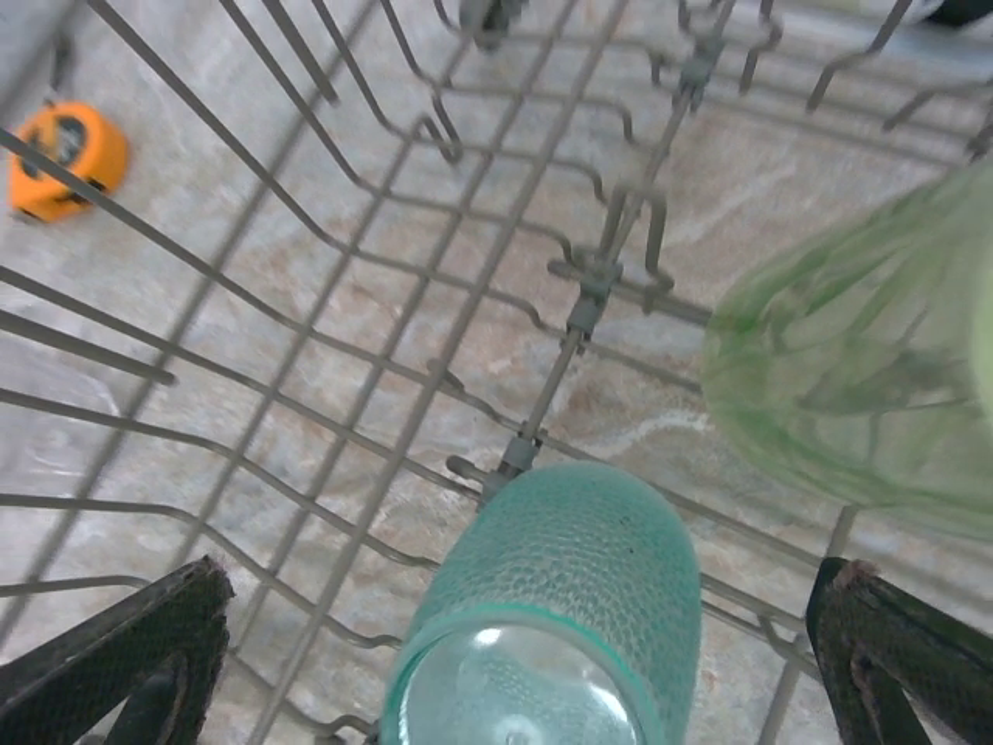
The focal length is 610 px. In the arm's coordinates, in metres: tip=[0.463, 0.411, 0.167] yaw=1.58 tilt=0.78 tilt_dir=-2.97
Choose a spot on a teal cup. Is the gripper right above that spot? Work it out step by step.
Teal cup: pixel (567, 598)
Going straight down, the gripper lands at: (532, 590)
Error right in the image ≈ 0.007 m
Error up in the image ≈ -0.001 m
Image right, in the arm's axes = (cos(yaw), sin(yaw)) = (cos(1.58), sin(1.58)) = (-0.009, 1.000)
Image up, in the arm's axes = (-sin(yaw), cos(yaw)) = (-1.000, -0.009)
Move = error right × image right + error up × image up = 0.007 × (-0.009, 1.000) + (-0.001) × (-1.000, -0.009) = (0.001, 0.007) m
New position = tip + move = (0.463, 0.411) + (0.001, 0.007) = (0.464, 0.418) m
Distance to move = √(0.001² + 0.007²) = 0.007 m
Lined up (within 0.02 m)? 0.007 < 0.02, so yes
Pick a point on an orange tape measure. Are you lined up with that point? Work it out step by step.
Orange tape measure: pixel (62, 155)
Going straight down, the gripper lands at: (532, 590)
Error right in the image ≈ -0.266 m
Error up in the image ≈ 0.214 m
Image right, in the arm's axes = (cos(yaw), sin(yaw)) = (cos(1.58), sin(1.58)) = (-0.009, 1.000)
Image up, in the arm's axes = (-sin(yaw), cos(yaw)) = (-1.000, -0.009)
Move = error right × image right + error up × image up = -0.266 × (-0.009, 1.000) + 0.214 × (-1.000, -0.009) = (-0.212, -0.268) m
New position = tip + move = (0.463, 0.411) + (-0.212, -0.268) = (0.251, 0.143) m
Distance to move = √((-0.212)² + (-0.268)²) = 0.342 m
Lined up (within 0.02 m)? 0.342 ≥ 0.02, so no
